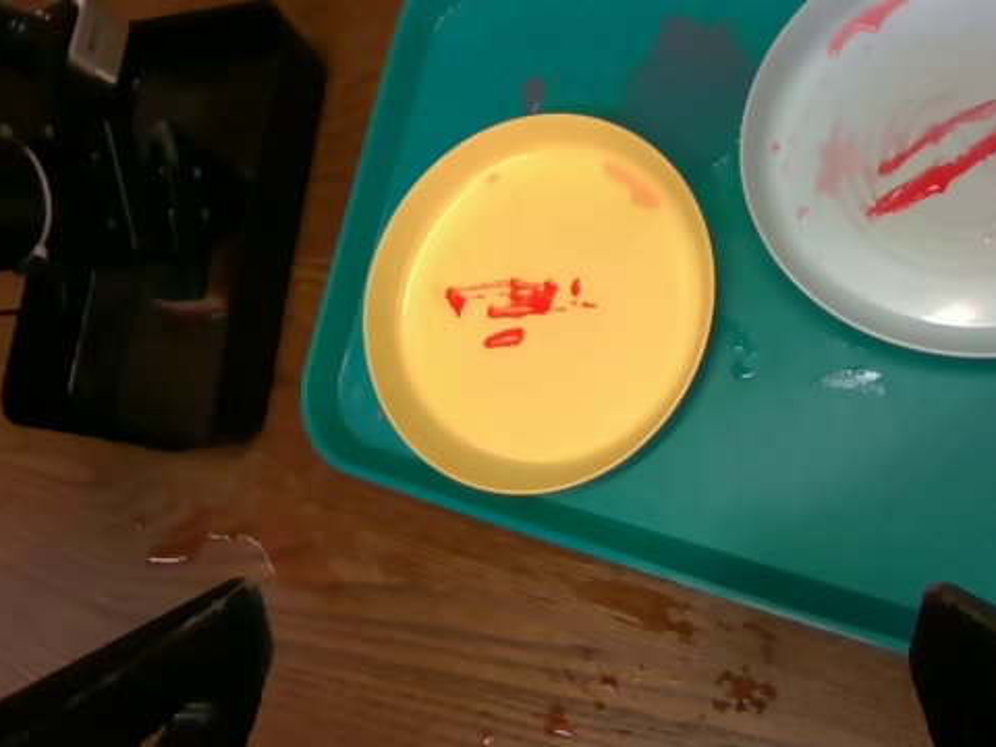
finger-to-tray at pixel (x=926, y=478) gap = 0.224 m
